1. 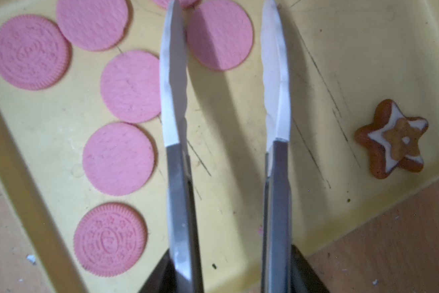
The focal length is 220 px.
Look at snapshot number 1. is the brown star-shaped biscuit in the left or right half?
right

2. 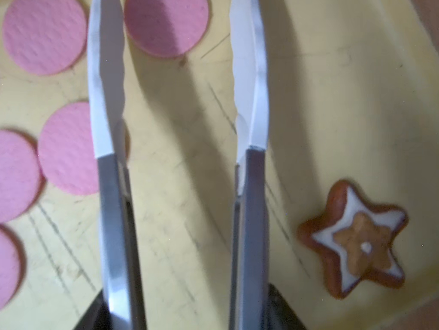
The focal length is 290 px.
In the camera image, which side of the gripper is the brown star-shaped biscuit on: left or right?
right

